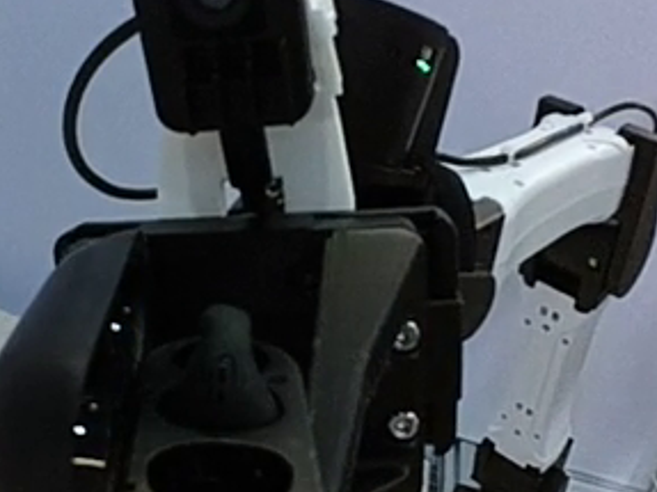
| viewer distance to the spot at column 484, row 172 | 38.1 centimeters |
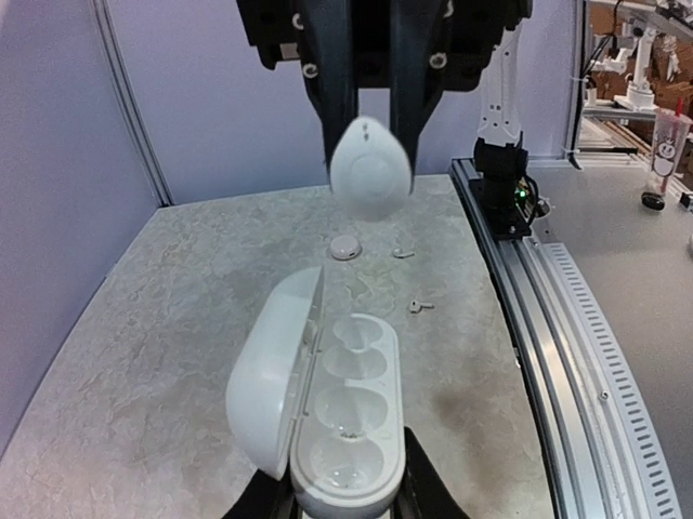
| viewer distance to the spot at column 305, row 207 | 72.8 centimeters |
